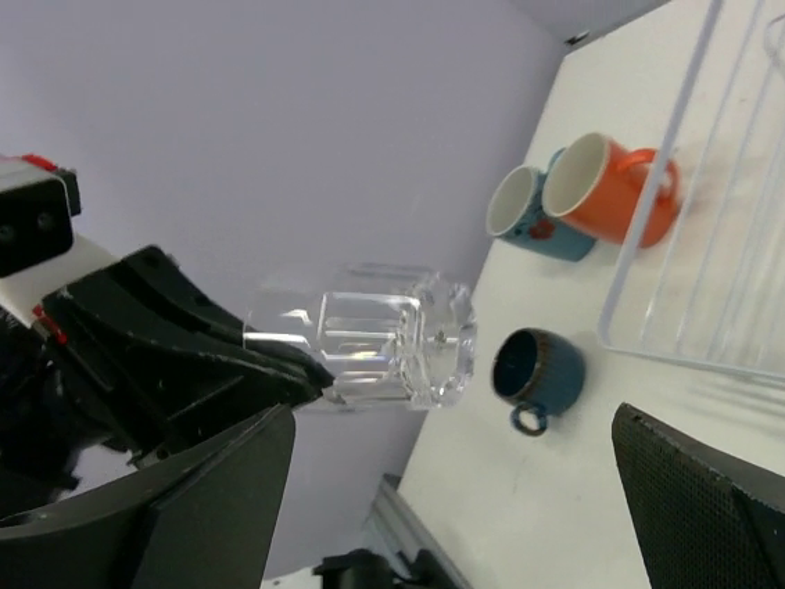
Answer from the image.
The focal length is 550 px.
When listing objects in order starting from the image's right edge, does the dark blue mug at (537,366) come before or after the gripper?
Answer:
before
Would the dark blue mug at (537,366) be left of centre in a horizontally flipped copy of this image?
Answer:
yes
